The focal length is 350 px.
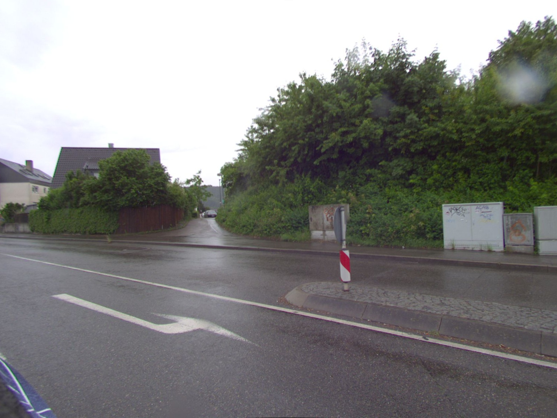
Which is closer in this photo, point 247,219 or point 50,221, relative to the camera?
point 247,219

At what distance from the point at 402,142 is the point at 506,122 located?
12.9ft

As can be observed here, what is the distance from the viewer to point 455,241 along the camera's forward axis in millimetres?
11706

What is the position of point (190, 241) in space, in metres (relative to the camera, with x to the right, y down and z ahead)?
(-4.29, 1.54, 17.17)

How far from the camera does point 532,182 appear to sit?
12.9m

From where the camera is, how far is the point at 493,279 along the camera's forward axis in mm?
10888

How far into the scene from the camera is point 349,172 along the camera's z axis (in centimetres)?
1664

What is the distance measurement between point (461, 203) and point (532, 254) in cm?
388

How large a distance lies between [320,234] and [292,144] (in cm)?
510

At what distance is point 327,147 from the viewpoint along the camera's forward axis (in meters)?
16.1

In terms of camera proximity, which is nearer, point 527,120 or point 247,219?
point 527,120

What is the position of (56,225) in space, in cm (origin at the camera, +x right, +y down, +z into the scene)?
(-1661, 119, 2661)

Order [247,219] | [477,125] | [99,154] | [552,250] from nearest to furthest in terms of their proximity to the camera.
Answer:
[552,250] < [477,125] < [247,219] < [99,154]

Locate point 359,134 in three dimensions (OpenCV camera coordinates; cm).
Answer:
(371, -328, 1573)

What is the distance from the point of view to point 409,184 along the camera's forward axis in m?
15.4

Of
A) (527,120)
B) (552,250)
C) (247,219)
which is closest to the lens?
(552,250)

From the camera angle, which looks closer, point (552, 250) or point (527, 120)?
point (552, 250)

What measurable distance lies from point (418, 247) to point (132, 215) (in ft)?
59.7

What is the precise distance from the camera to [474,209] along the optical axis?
37.2 ft

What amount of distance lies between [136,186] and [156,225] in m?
2.91

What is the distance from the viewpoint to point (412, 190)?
15245 mm

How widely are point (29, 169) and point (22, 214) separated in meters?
39.6

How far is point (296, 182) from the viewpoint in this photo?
679 inches
